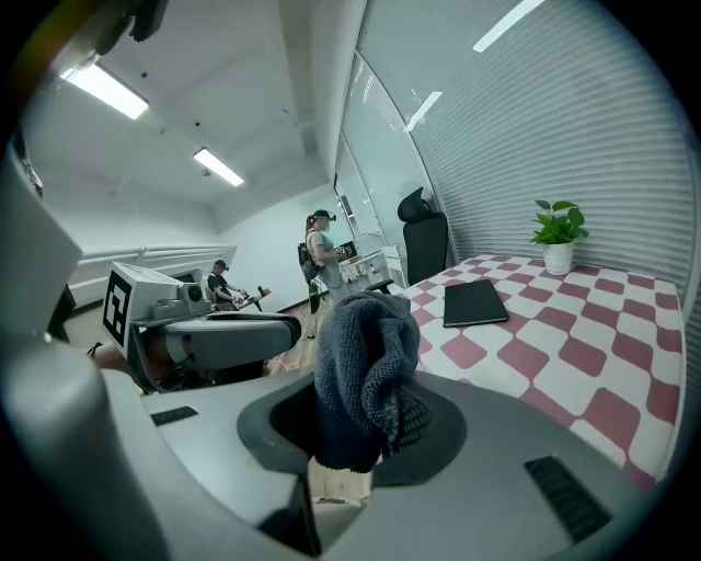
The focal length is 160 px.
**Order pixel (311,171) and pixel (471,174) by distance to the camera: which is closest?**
Pixel (471,174).

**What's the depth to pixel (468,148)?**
0.53 metres.

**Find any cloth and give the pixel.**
(366,362)

